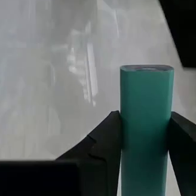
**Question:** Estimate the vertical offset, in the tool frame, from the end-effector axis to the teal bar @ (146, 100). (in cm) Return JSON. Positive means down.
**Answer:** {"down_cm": -2.0}

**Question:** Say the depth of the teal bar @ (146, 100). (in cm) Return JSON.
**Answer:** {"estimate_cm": 8.8}

